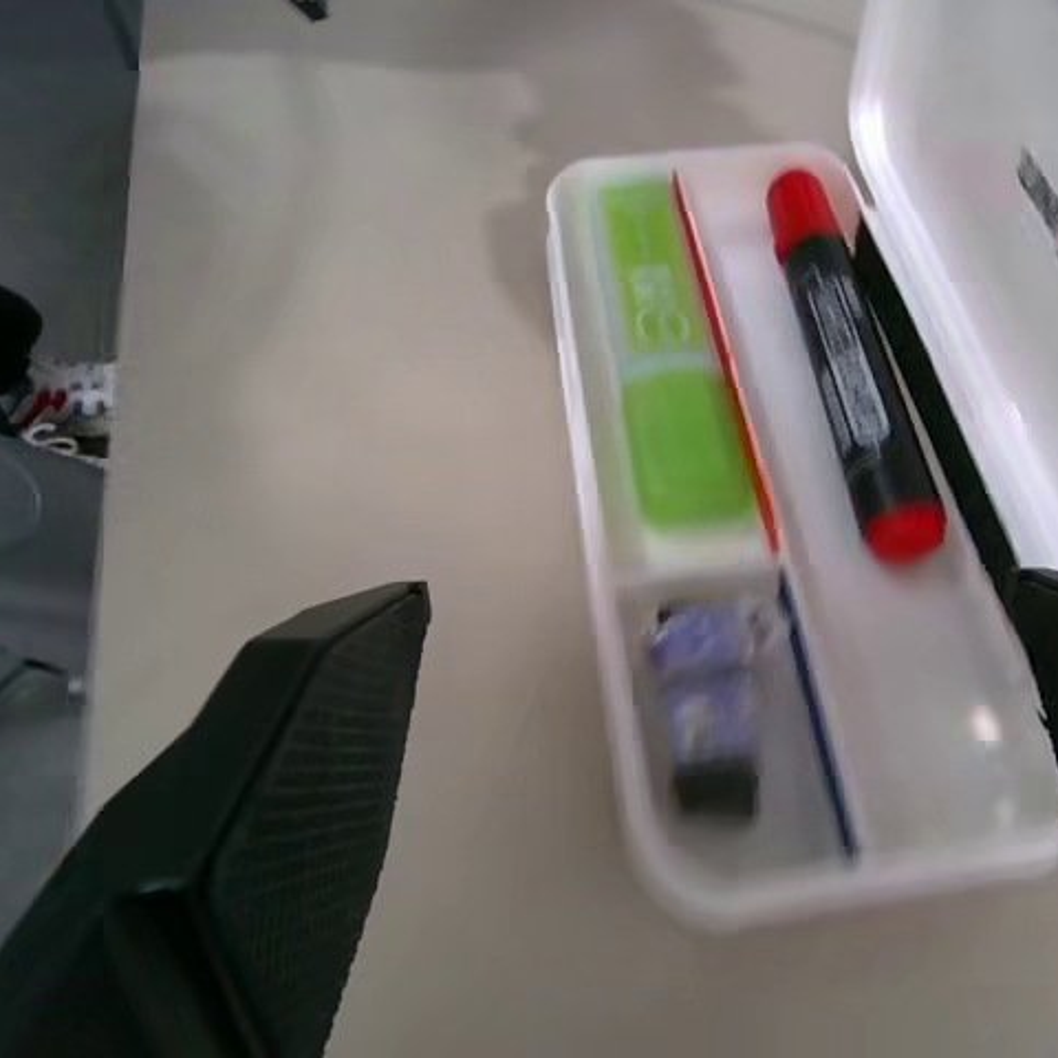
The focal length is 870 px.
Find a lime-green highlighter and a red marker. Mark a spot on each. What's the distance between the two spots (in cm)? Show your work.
Lime-green highlighter: pixel (691, 468), depth ≈ 18.4 cm
Red marker: pixel (895, 501), depth ≈ 17.5 cm
Gap across the image ≈ 4.2 cm
Depth gap = 18.4 - 17.5 = 0.9 cm
Total distance = sqrt(gap across the image^2 + depth gap^2) = sqrt(4.2^2 + 0.9^2) = 4.3 cm
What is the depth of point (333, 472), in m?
0.195
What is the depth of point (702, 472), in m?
0.184
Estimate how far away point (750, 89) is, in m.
0.271
